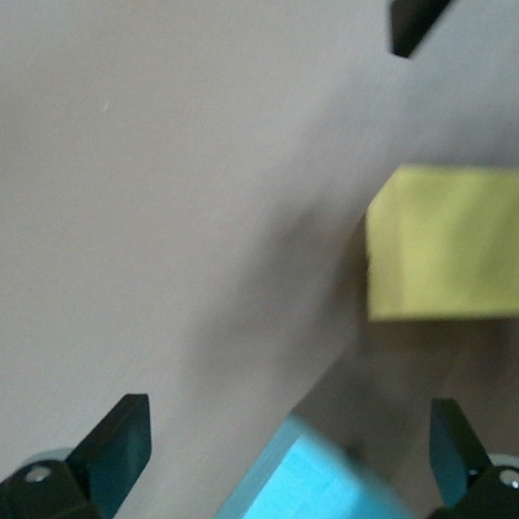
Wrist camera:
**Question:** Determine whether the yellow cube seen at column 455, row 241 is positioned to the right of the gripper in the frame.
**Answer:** yes

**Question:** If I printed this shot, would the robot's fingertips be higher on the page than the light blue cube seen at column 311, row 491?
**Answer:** yes

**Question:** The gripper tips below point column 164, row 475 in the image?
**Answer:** no

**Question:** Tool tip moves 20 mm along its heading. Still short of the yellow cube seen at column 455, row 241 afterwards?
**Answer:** yes

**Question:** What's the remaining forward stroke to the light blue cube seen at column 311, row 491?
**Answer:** ~0.006 m

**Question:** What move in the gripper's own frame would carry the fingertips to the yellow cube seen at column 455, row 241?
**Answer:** right: 0.065 m, up: 0.060 m, forward: 0.035 m

